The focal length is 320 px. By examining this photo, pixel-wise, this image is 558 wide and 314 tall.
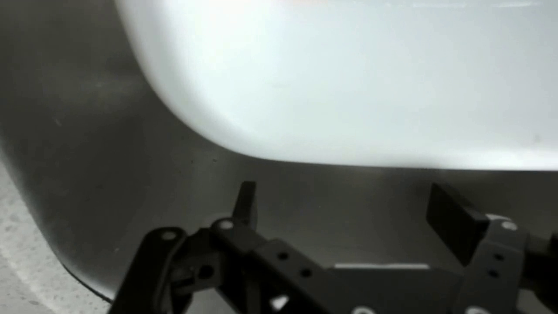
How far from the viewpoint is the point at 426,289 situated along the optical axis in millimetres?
87

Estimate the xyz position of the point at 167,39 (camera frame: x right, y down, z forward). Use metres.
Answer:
(-0.038, -0.040, 0.107)

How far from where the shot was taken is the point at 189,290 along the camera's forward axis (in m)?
0.11

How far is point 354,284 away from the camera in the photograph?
88 millimetres

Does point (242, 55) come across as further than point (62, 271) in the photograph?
No

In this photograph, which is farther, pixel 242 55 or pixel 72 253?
pixel 72 253

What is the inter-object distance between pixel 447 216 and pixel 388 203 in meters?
0.04

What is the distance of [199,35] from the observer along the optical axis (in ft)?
0.37

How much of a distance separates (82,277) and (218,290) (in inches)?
4.48

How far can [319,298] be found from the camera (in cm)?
7.3

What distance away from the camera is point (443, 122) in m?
0.13

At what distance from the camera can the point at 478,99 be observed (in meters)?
0.14

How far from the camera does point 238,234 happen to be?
109 millimetres

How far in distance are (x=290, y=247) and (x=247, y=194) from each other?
0.05 metres

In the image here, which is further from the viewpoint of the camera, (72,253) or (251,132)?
(72,253)

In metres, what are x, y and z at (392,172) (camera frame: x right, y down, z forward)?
(0.060, 0.008, 0.172)

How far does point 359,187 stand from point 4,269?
0.17 metres

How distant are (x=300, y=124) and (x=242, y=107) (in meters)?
0.02

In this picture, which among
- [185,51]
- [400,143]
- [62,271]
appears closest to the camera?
[185,51]

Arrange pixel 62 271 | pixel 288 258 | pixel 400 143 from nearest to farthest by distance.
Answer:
pixel 288 258 → pixel 400 143 → pixel 62 271

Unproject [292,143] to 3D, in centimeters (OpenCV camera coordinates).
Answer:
(0.5, -0.6, 13.0)

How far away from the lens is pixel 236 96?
0.414 ft

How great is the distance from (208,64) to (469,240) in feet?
0.40
